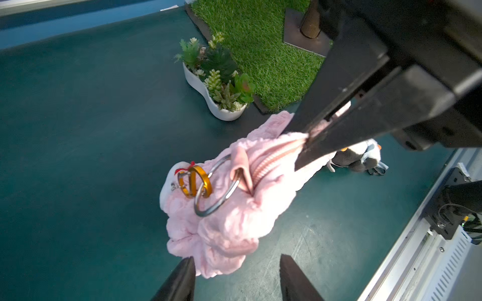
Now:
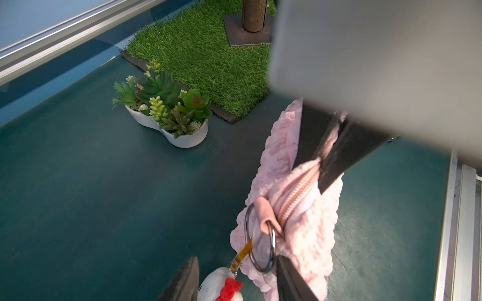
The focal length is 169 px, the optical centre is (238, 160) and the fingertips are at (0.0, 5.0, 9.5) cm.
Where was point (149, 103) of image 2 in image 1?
[209, 72]
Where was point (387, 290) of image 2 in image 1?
[332, 279]
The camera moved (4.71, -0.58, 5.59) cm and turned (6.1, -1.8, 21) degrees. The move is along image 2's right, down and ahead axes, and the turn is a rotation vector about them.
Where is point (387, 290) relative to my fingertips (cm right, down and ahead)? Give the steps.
Match in image 1: (332, 279)
Lens distortion: small, but non-square pixels can throw off triangulation
Depth by eye ≈ 21.5 cm
Right of the camera ≈ 19.2 cm
Down from the camera ≈ 15.5 cm
Offset = (right, down, depth) - fingertips = (19.2, 15.5, 21.5) - (0.0, 5.0, 9.5) = (19.2, 10.5, 12.0) cm
If I closed now, would that point be between the fingertips? no
